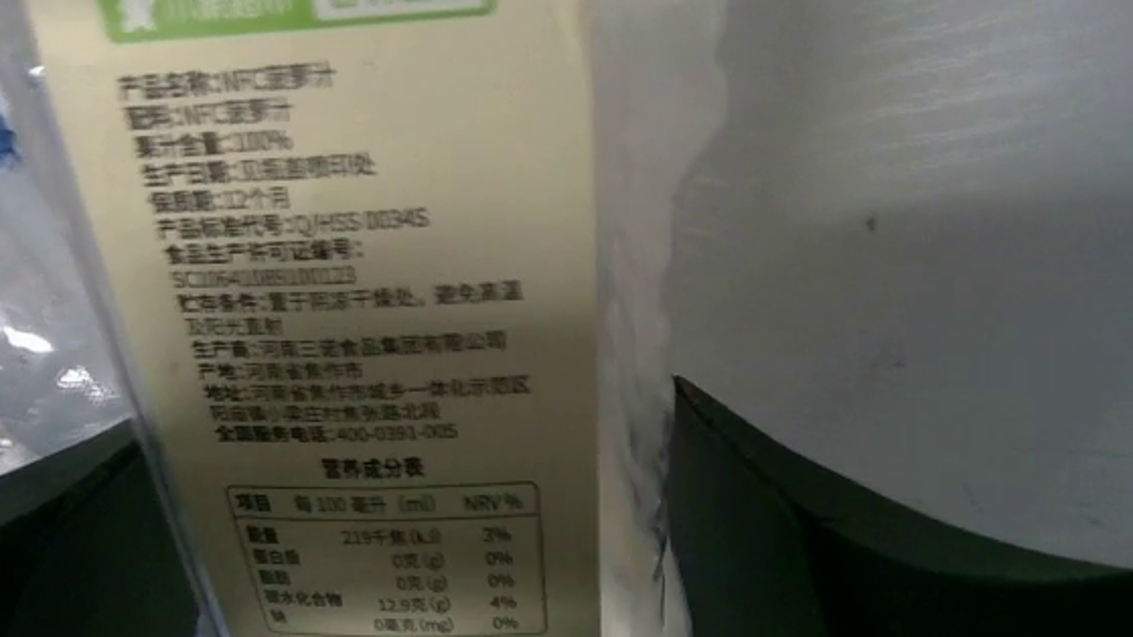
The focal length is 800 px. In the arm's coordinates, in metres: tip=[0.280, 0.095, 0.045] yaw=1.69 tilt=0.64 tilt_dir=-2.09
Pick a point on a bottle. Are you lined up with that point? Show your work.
Bottle: pixel (27, 343)
Spot straight below the gripper: (542, 309)
Error right in the picture ≈ -0.143 m
Error up in the picture ≈ -0.036 m
Picture right, in the arm's axes = (cos(yaw), sin(yaw)) = (cos(1.69), sin(1.69)) = (-0.119, 0.993)
Picture up, in the arm's axes = (-sin(yaw), cos(yaw)) = (-0.993, -0.119)
Move = error right × picture right + error up × picture up = -0.143 × (-0.119, 0.993) + (-0.036) × (-0.993, -0.119) = (0.053, -0.138) m
Target = tip + move = (0.280, 0.095) + (0.053, -0.138) = (0.333, -0.043) m
Length of the move = √(0.053² + (-0.138)²) = 0.148 m
Lined up (within 0.02 m)? 0.148 ≥ 0.02, so no
